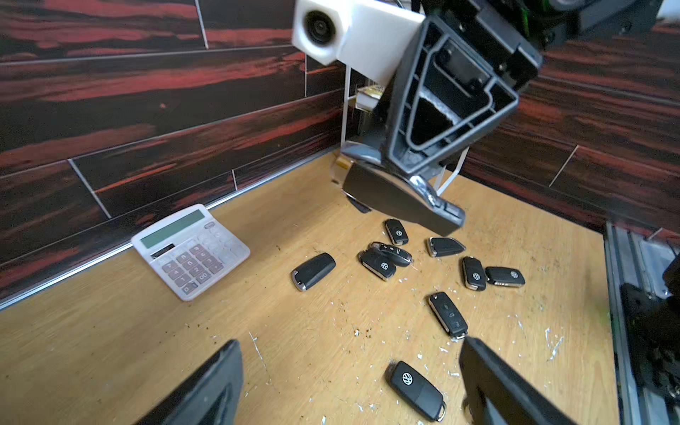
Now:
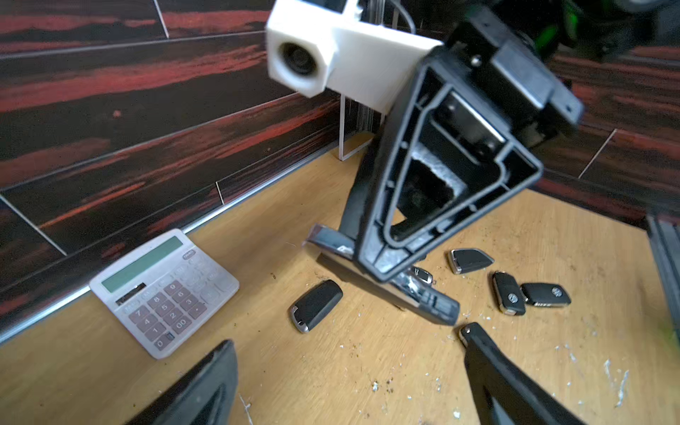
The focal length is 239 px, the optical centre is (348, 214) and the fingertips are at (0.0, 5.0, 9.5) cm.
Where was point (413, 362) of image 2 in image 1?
[389, 318]
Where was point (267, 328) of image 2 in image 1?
[272, 286]
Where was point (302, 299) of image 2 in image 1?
[301, 266]
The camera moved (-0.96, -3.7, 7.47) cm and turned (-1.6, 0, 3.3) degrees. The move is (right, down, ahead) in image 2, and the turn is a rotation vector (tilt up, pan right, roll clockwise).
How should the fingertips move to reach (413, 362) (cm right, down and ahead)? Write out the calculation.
Same point in image 1: (389, 318)
Lens distortion: small
Corrected for the turn = (389, 318) rotated by (1.6, 0, -3.3) degrees = (394, 308)
Disparity in y = 308 - 362 = -54 px
Pixels from centre = 308 - 214 = 94 px
Depth = (focal length · move down - pixels from centre · move ahead) / disparity = (239 · (-3.7) - 94 · 7.47) / (-54) = (-884.3 - 702.18) / (-54) = -1586.48 / (-54) = 29.4 cm
Right of the camera ≈ 8.0 cm
Down from the camera ≈ 17.1 cm
Offset = (right, down, depth) - fingertips = (8.0, 17.1, 29.4) - (0.0, 5.0, 9.5) = (8.0, 12.1, 19.9) cm
Would closing now pinch that exact spot? no
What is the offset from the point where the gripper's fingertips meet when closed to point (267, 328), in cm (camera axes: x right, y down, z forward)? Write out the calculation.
Same point in image 1: (272, 286)
Lens distortion: small
Corrected for the turn = (272, 286) rotated by (1.6, 0, -3.3) degrees = (277, 283)
Disparity in y = 283 - 328 = -45 px
Pixels from centre = 283 - 214 = 69 px
Depth = (focal length · move down - pixels from centre · move ahead) / disparity = (239 · (-3.7) - 69 · 7.47) / (-45) = (-884.3 - 515.43) / (-45) = -1399.73 / (-45) = 31.1 cm
Right of the camera ≈ -10.6 cm
Down from the camera ≈ 13.9 cm
Offset = (right, down, depth) - fingertips = (-10.6, 13.9, 31.1) - (0.0, 5.0, 9.5) = (-10.6, 8.9, 21.6) cm
Would closing now pinch that exact spot? no
